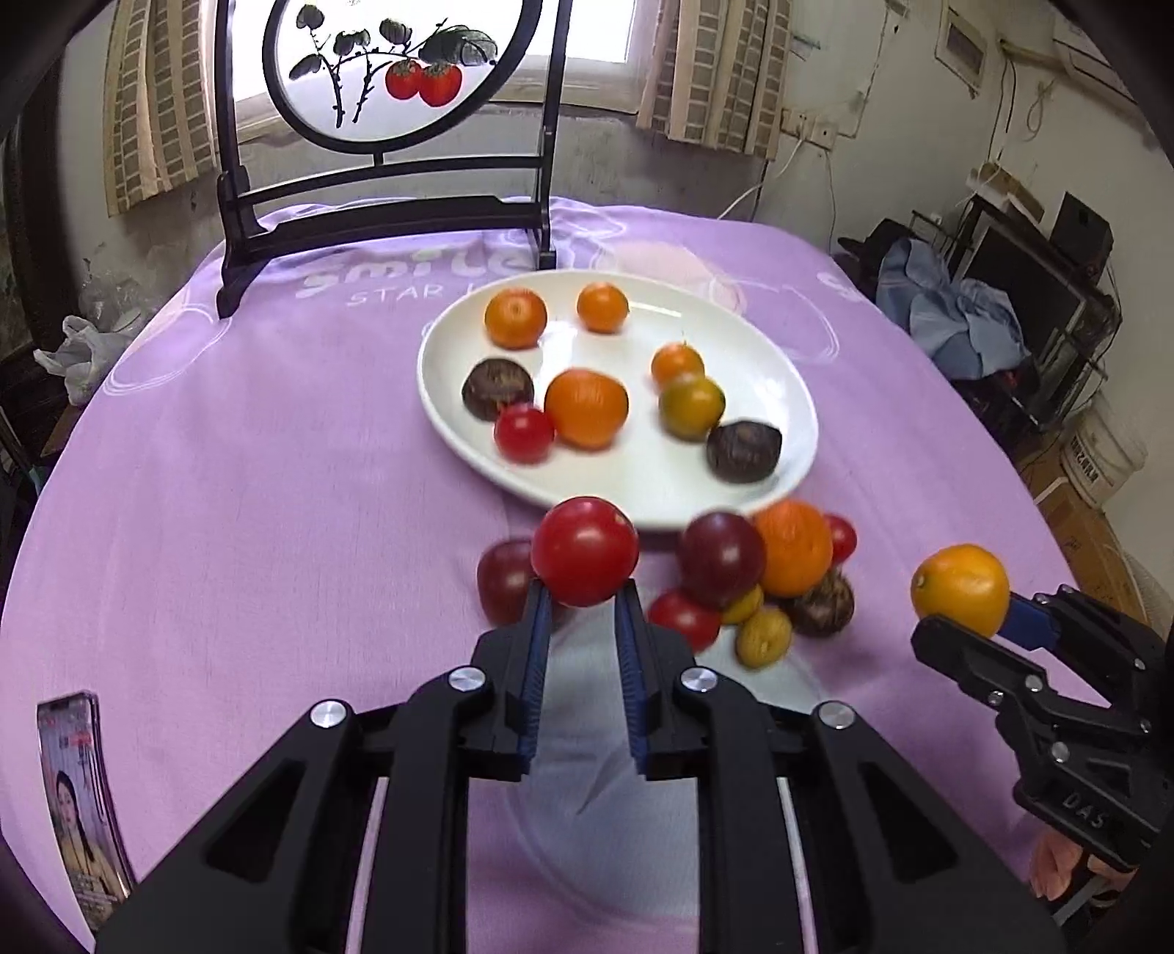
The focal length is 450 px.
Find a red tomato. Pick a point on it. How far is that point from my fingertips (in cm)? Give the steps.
Where the fingertips would meet: pixel (579, 600), depth ≈ 13.1 cm
Red tomato: pixel (585, 549), depth ≈ 10.9 cm
Ahead = object depth - fingertip depth = 10.9 - 13.1 = -2.2 cm
Right of the fingertips ≈ 0.1 cm
Down from the fingertips ≈ -1.9 cm
Total distance = √(ahead² + right² + down²) = √((-2.2)² + 0.1² + (-1.9)²) = 2.9 cm
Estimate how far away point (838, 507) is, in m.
0.257
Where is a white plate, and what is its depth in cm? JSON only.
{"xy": [734, 323], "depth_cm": 33.1}
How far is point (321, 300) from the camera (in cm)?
33.3
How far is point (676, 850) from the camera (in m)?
0.132
